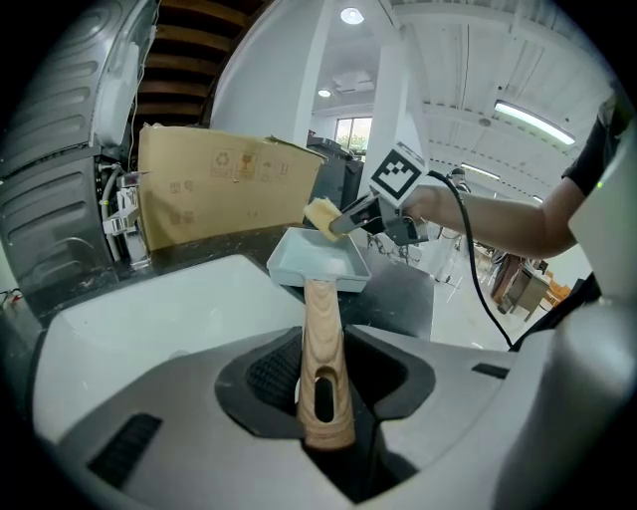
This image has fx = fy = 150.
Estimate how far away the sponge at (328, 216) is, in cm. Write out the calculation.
Real size ≈ 5.7 cm
Edges: (317, 227), (338, 209)
Size in the image = √((338 − 317)² + (227 − 209)²) = 28 px
Distance from the camera = focal length × real size ÷ size in the image = 150 × 5.7 ÷ 28 = 30.5 cm
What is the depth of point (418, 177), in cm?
16.9
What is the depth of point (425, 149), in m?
3.289
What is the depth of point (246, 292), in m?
0.226
